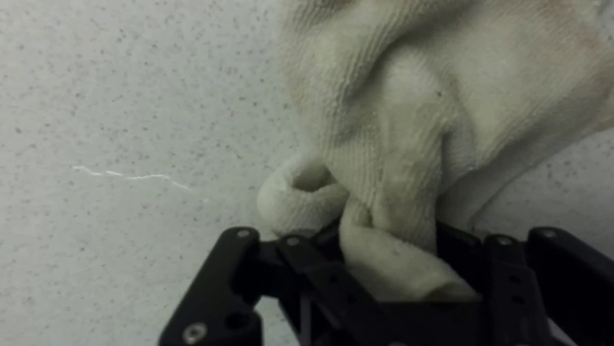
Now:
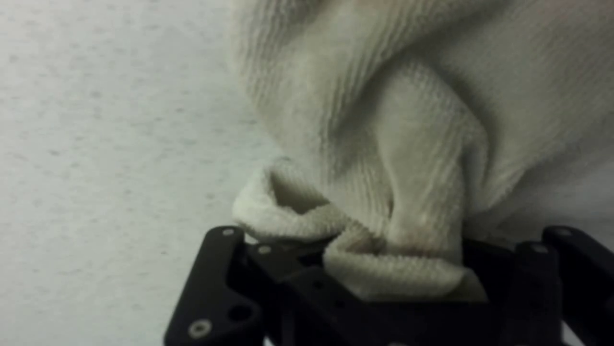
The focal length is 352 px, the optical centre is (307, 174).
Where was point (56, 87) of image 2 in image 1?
[49, 81]
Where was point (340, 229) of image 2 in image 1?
moved
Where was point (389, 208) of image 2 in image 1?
moved
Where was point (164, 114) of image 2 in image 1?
[132, 128]
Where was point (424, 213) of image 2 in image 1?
moved
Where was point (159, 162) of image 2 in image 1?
[111, 165]
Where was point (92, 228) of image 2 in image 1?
[18, 208]
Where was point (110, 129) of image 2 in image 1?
[79, 127]
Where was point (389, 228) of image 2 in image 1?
moved
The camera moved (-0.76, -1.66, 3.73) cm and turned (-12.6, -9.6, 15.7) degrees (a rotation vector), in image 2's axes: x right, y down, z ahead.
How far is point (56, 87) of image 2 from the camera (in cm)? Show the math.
Same point in image 1: (49, 81)
Lens distortion: small
Without the rotation = (49, 81) rotated by (12.6, 9.6, -15.7) degrees = (94, 73)
Disparity in x = 94 − 56 = 38 px
Pixels from centre = 94 − 307 = -213 px
Depth = (focal length × move right − pixels from centre × move ahead) / disparity = (352 × (-0.76) − (-213) × 3.73) / 38 = (-267.52 − (-794.49)) / 38 = 526.97 / 38 = 13.9 cm
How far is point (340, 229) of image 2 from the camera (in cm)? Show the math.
Same point in image 1: it moved, so can't triangulate
Depth ≈ 12.3 cm
